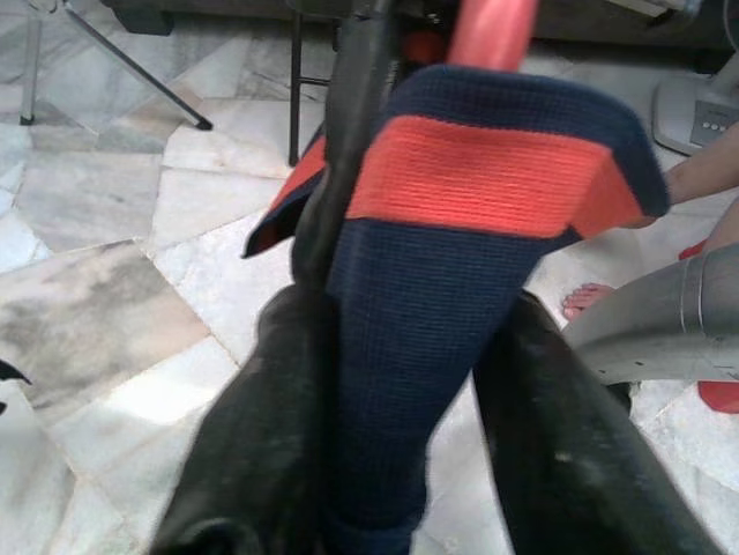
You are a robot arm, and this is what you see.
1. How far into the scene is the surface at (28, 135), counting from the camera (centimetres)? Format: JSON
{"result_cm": 106.7}
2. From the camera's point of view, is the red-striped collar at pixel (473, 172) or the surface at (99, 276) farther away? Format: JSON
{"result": "surface at (99, 276)"}
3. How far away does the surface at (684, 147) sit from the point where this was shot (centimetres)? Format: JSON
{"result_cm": 108.5}
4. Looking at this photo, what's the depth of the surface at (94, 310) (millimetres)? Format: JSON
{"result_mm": 872}
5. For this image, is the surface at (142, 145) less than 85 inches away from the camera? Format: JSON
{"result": true}
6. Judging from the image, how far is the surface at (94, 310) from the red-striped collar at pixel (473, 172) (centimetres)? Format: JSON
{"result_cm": 97.8}
